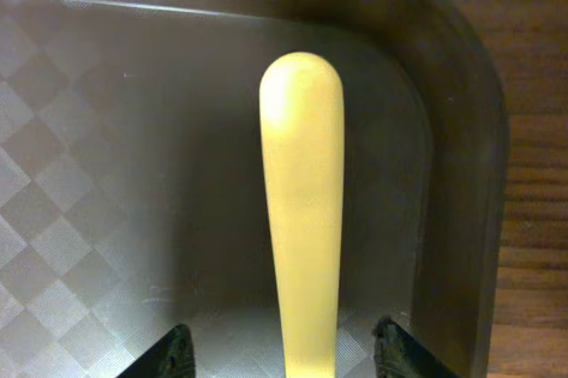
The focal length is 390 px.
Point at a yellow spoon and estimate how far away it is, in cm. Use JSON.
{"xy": [300, 88], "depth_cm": 9.9}
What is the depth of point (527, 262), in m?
0.116
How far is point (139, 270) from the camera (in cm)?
11.0
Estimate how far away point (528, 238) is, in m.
0.116
